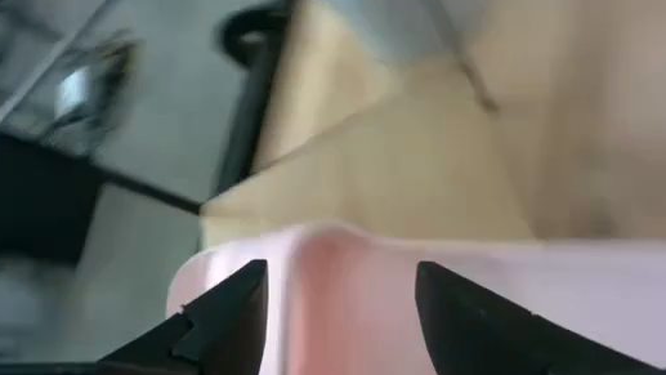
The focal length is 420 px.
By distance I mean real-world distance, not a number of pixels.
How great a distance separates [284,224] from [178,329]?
0.180m

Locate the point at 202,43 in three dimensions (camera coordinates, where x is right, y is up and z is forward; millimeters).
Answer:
(-686, 756, 2173)

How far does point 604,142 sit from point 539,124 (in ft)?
0.103

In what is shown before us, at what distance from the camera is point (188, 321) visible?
69 millimetres

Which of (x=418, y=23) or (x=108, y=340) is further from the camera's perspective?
(x=108, y=340)

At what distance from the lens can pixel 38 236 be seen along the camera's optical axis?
200.9cm

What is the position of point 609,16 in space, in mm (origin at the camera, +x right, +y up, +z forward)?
(141, 88, 226)

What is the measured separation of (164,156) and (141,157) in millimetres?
208

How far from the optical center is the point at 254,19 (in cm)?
36.2

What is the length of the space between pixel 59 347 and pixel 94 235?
0.623 m

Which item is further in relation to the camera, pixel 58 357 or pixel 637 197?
pixel 58 357

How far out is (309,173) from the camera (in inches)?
9.66

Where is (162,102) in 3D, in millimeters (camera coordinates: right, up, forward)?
(-923, 460, 2217)

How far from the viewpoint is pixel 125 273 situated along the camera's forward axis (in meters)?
1.964

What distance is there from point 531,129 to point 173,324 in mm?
214

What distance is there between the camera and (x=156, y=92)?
7.504 ft

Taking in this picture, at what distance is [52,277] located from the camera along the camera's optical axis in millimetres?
2374

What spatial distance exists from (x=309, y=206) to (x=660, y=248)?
16.1 cm

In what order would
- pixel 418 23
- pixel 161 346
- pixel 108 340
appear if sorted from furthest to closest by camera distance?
pixel 108 340
pixel 418 23
pixel 161 346

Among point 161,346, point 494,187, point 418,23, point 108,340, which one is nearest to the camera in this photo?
point 161,346

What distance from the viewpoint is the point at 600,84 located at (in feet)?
0.712

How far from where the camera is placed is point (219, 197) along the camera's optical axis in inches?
11.22

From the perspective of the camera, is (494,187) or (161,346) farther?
(494,187)
